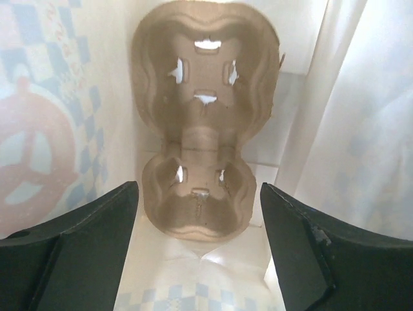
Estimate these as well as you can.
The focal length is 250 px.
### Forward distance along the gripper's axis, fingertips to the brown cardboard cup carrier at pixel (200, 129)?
Around 7.2 cm

